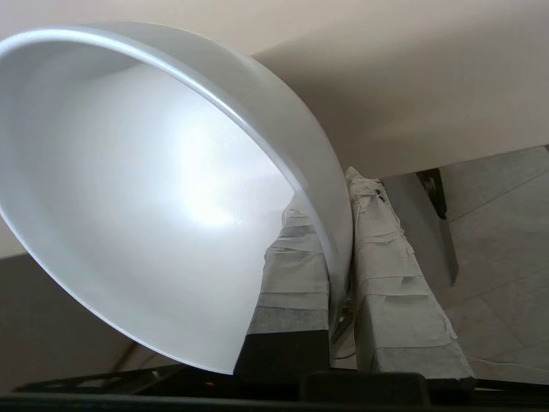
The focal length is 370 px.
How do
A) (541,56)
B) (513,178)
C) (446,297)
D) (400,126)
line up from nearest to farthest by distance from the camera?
(541,56) < (400,126) < (513,178) < (446,297)

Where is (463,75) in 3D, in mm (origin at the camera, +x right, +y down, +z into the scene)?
(83, -57, 154)

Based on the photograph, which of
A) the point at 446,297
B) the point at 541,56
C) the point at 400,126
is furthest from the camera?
the point at 446,297

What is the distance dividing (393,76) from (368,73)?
1.2 cm

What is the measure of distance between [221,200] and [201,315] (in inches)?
2.27

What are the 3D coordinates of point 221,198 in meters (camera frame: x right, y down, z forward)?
(-0.027, -0.004, 0.190)

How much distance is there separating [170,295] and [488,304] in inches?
54.69

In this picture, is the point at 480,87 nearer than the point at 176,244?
Yes

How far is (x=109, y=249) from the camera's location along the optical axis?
18.5 cm

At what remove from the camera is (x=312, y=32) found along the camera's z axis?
16.8cm

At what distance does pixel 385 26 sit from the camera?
0.155 metres

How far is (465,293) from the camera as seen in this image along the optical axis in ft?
4.174

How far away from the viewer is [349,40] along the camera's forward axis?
0.163 m

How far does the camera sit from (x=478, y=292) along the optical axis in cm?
125.0

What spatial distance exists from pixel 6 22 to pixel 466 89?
9.67 inches

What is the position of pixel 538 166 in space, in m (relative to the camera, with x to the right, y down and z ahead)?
(0.746, -0.112, 0.967)

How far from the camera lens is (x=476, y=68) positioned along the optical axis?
151 millimetres

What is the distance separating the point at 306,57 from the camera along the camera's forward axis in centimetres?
17.4

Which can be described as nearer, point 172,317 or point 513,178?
point 172,317

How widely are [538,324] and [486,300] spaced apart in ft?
0.657

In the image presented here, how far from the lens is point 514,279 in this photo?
1172 millimetres

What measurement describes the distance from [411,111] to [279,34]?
72 mm

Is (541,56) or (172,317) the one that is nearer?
(541,56)
